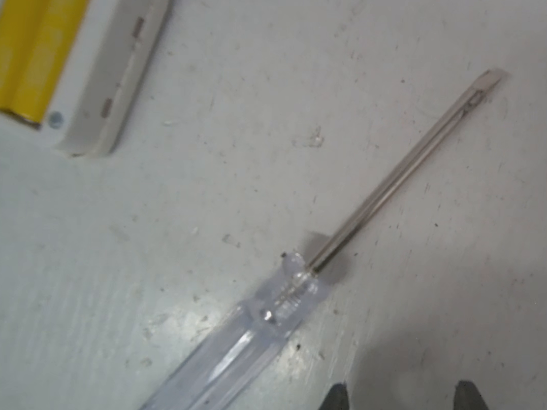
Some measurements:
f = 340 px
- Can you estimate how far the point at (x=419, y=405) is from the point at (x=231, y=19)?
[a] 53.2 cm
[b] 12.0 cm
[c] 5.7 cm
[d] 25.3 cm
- [b]
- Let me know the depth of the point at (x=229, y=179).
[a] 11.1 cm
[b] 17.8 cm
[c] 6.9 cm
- [a]
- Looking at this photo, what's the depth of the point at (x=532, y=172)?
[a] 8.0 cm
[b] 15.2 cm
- [a]
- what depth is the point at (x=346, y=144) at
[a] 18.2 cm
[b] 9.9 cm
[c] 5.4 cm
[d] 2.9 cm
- [b]
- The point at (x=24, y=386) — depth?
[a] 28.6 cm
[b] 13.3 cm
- [b]
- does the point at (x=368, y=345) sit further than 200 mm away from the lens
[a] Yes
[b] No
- [b]
